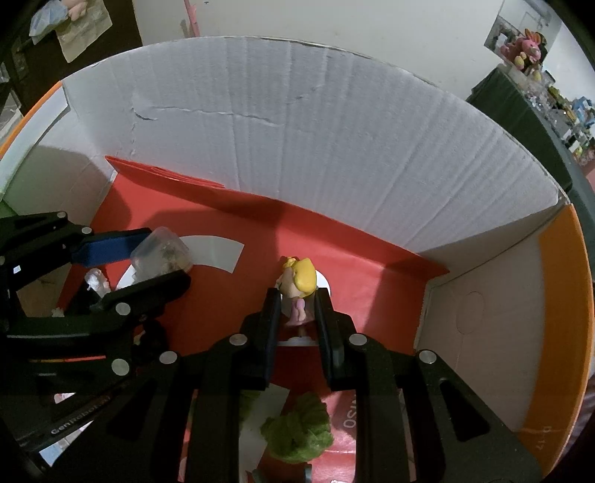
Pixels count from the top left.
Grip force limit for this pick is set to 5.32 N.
Which one's nearer, the spot at [227, 411] or the spot at [238, 339]? Answer: spot at [227, 411]
I want to know how far the spot at [227, 411] is from the little figurine near [297, 290]. Report lengths in centimeters. Answer: 7
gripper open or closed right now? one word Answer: Closed
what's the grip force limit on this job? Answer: The grip force limit is 5.32 N.
More than 18 centimetres between the camera and the spot at [294, 325]? Answer: no
Is the little figurine near [297, 290] located more distant from the camera compared to the spot at [100, 209]? Answer: no
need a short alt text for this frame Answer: A black robot gripper holds a small yellow-topped figurine over a cardboard box with a red bottom.
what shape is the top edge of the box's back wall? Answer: It's a curved arch.
